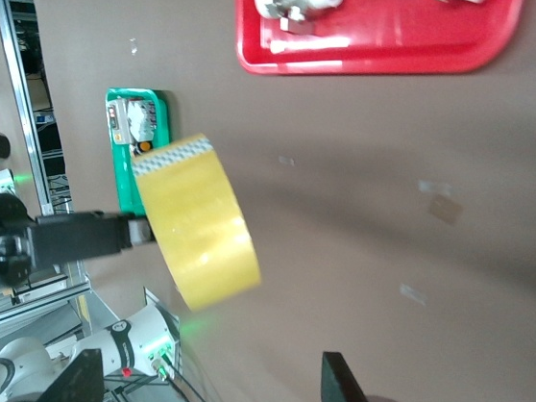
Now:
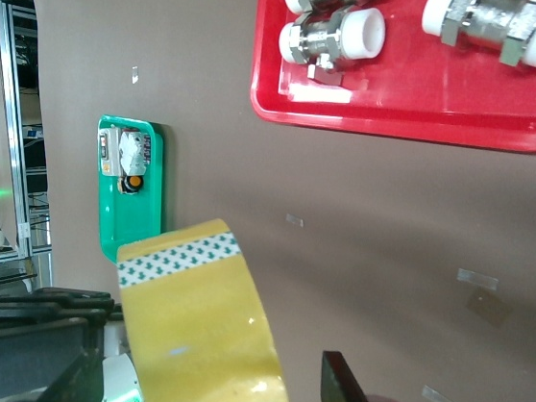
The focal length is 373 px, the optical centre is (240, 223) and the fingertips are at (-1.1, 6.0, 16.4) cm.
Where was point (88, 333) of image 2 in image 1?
[118, 226]
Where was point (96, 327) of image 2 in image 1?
[123, 222]
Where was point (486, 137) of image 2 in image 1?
[431, 64]
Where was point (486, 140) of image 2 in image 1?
[432, 67]
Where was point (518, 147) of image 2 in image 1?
[455, 70]
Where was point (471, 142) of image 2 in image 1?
[420, 70]
